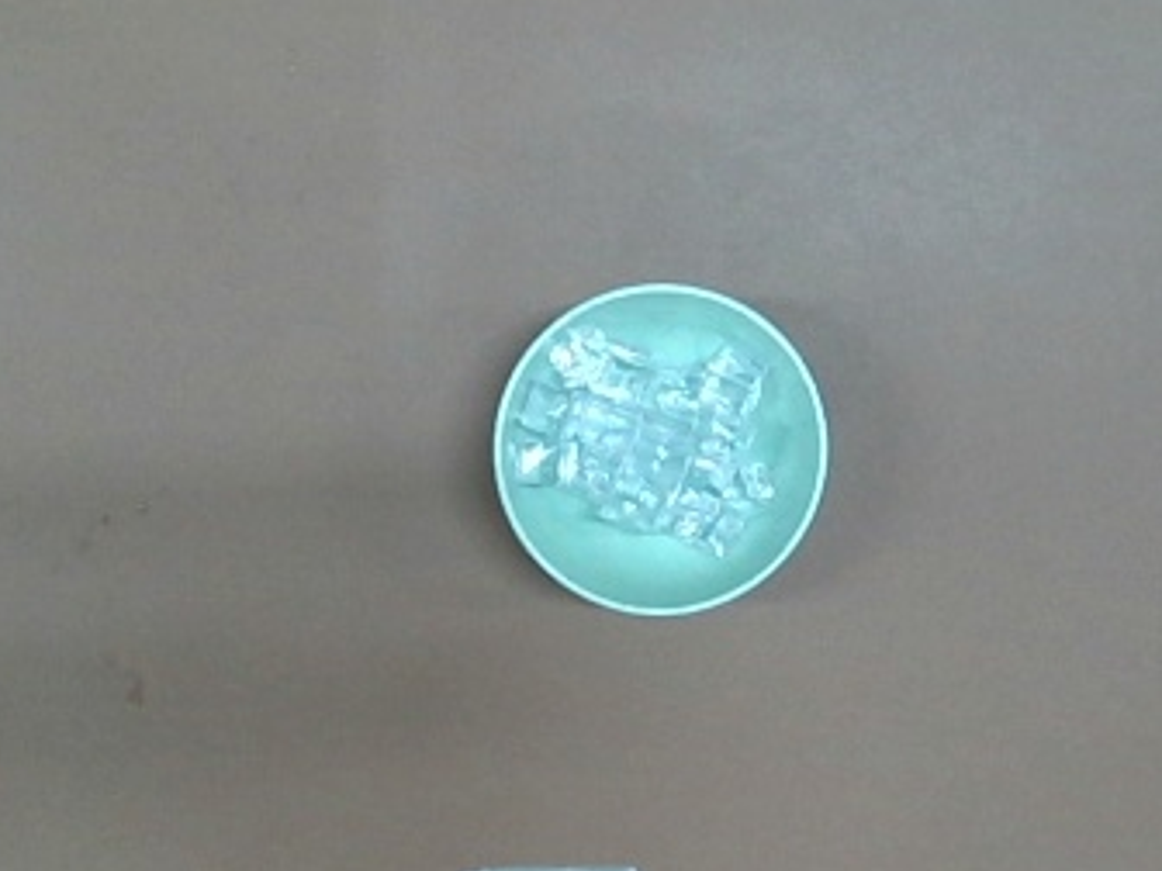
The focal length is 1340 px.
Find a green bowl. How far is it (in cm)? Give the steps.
Position in the image: (648, 575)
Endpoints: (662, 285), (662, 613)
Apparent size = 613 - 285 = 328 px
True size ≈ 13.7 cm
Depth = focal length × true size / apparent size = 1340 × 13.7 / 328 = 56.0 cm
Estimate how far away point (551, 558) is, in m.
0.559
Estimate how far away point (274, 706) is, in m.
0.609
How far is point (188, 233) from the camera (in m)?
0.577
